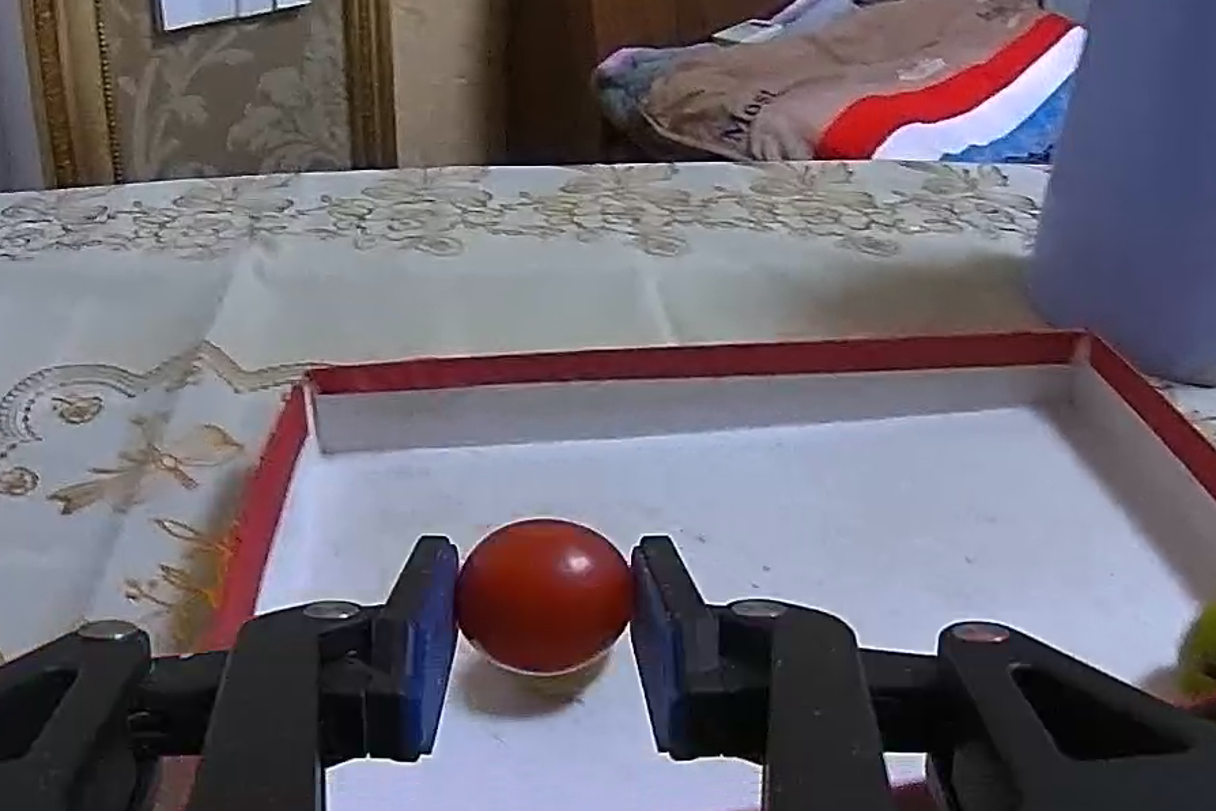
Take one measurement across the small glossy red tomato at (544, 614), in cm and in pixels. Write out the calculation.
Actual size ≈ 2.4 cm
Opposite edges: (544, 517), (544, 679)
Apparent size = 679 − 517 = 162 px
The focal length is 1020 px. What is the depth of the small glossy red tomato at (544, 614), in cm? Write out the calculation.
Depth = focal length × actual size ÷ apparent size = 1020 × 2.4 ÷ 162 = 15.1 cm
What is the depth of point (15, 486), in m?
0.34
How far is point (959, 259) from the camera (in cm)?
54.3
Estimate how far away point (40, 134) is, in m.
0.83
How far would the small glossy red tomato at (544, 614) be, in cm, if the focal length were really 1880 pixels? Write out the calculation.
Depth = focal length × actual size ÷ apparent size = 1880 × 2.4 ÷ 162 = 27.9 cm
